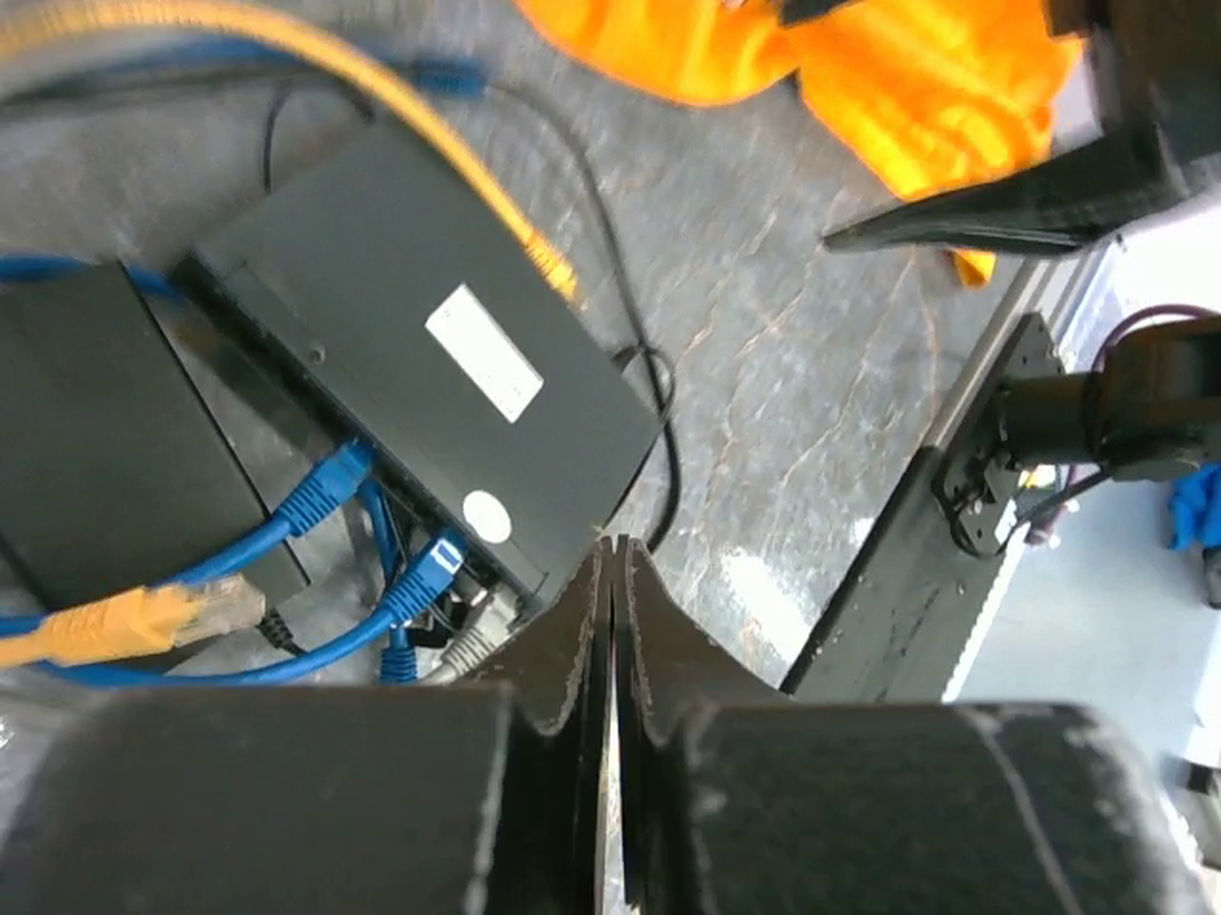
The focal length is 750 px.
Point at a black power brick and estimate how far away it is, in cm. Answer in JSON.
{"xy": [96, 460], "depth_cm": 19.0}
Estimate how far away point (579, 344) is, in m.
0.290
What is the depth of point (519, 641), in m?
0.093
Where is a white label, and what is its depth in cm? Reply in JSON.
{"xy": [481, 351], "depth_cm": 25.9}
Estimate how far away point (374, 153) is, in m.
0.243
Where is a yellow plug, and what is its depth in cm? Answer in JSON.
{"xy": [550, 267], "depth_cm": 29.3}
